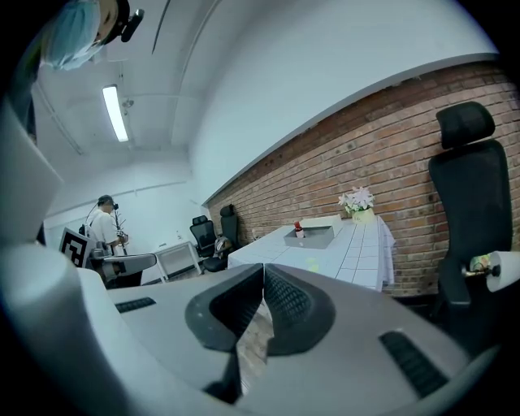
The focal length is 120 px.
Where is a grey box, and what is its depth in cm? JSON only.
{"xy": [318, 237], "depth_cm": 49.5}
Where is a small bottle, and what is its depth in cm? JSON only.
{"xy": [298, 228], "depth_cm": 66.6}
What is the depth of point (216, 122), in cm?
148.2
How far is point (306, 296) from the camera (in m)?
0.06
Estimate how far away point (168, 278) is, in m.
2.13
